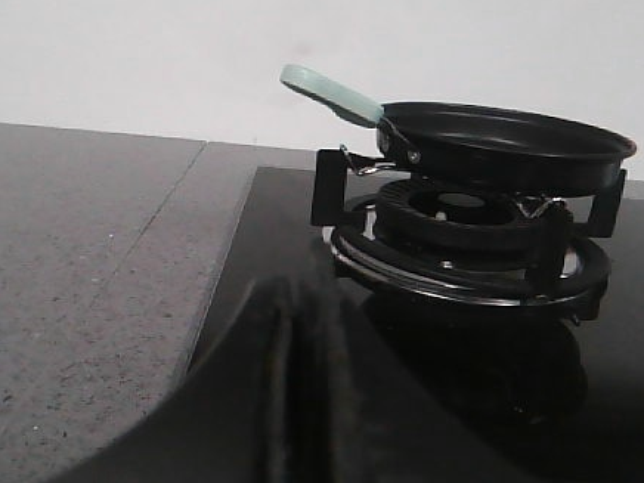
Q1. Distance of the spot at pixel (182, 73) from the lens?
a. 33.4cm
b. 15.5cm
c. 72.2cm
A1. c.

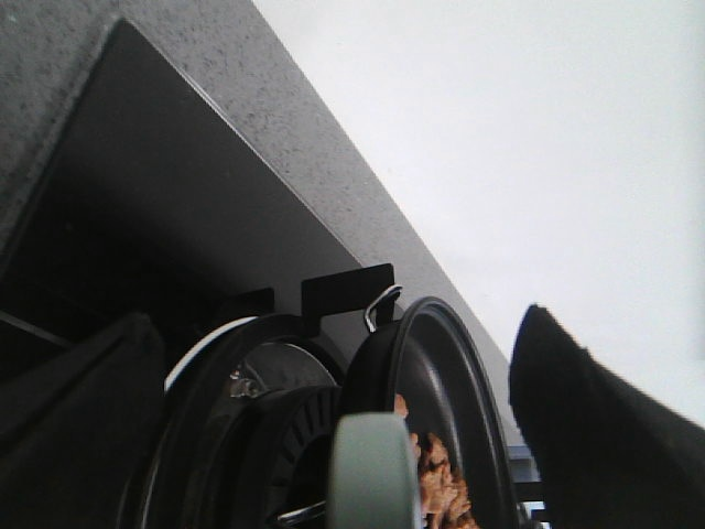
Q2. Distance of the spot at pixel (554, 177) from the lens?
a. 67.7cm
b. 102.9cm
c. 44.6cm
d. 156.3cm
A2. c.

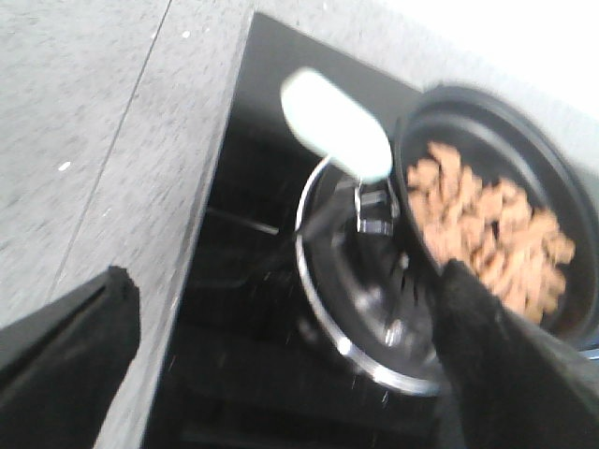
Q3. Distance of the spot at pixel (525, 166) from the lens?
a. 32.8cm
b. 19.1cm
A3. a.

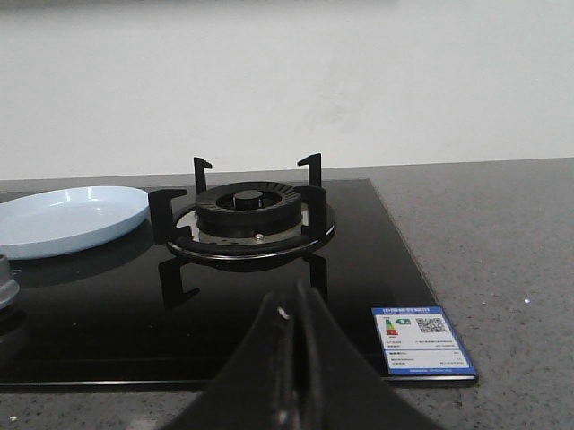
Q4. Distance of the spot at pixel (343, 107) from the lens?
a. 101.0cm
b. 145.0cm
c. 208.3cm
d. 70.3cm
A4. d.

